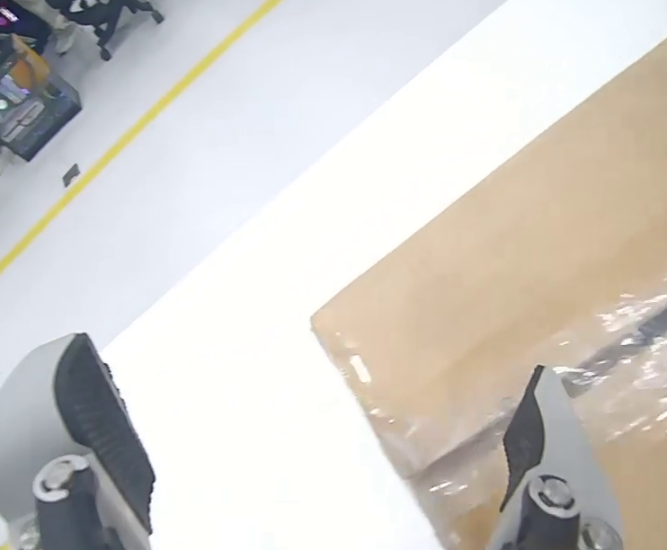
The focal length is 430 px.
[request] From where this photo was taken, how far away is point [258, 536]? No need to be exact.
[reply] 37 centimetres
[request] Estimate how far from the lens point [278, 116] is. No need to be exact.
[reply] 164 centimetres
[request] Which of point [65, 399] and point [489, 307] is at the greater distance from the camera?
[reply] point [489, 307]
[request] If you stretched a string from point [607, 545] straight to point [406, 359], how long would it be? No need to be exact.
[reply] 15 centimetres
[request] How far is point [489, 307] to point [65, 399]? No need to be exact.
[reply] 19 centimetres
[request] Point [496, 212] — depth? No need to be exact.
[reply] 25 centimetres
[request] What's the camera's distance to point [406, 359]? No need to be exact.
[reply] 22 centimetres
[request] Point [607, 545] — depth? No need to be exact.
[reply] 7 centimetres
